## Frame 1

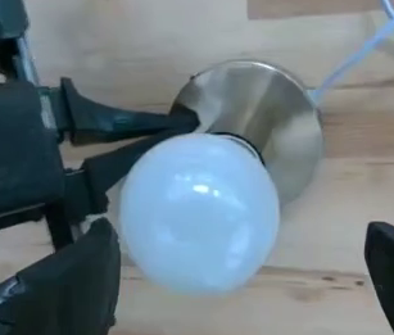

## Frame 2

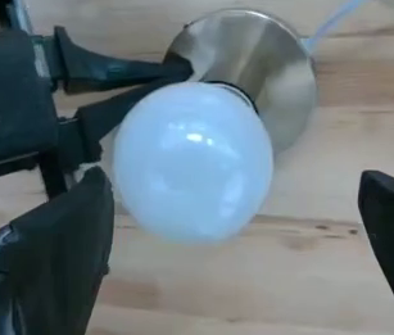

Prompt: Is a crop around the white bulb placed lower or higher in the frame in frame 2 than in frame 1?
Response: higher

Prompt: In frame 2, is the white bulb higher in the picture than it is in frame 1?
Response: yes

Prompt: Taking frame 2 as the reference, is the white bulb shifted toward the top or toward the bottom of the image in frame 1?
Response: toward the bottom

